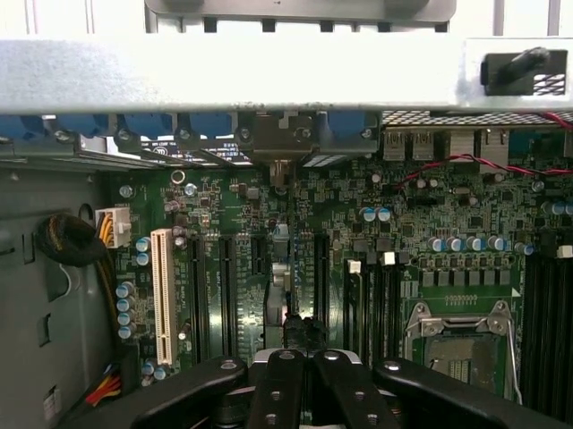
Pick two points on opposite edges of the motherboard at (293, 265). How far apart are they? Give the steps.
Physical span ≈ 27.6 cm
Edge pixels: (116, 258), (526, 276)
Span in pixels = √((526 − 116)² + (276 − 258)²) = 410 px
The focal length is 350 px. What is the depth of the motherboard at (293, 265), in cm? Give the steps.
Distance from the camera = focal length × physical span ÷ span in pixels = 350 × 27.6 ÷ 410 = 23.6 cm
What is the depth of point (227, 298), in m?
0.234
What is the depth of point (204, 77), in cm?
7.7
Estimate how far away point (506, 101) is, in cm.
8.0
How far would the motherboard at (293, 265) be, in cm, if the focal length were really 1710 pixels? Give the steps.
Distance from the camera = focal length × physical span ÷ span in pixels = 1710 × 27.6 ÷ 410 = 115.1 cm
